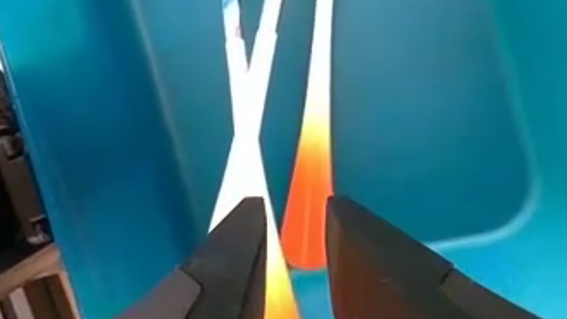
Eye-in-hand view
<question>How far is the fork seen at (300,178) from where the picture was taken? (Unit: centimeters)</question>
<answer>Somewhere near 18.3 cm.</answer>
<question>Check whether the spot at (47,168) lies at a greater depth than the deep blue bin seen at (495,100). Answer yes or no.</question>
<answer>no</answer>
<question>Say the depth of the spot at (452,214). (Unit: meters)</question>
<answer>0.182 m from the camera.</answer>
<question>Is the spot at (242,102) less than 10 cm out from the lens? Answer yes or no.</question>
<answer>no</answer>
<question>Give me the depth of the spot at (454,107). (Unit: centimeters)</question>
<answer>The depth is 17.4 cm.</answer>
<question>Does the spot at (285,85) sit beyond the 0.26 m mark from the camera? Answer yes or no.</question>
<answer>no</answer>
